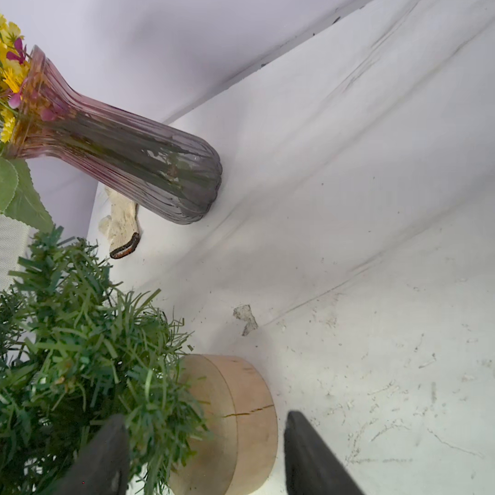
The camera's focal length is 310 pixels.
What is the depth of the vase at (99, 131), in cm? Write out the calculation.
Physical size ≈ 21.0 cm
Opposite edges: (21, 100), (220, 180)
Size in the image = √((220 − 21)² + (180 − 100)²) = 214 px
Distance from the camera = focal length × physical size / size in the image = 310 × 21.0 / 214 = 30.4 cm
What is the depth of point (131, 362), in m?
0.139
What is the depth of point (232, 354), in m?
0.306
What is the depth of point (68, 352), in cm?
13.1
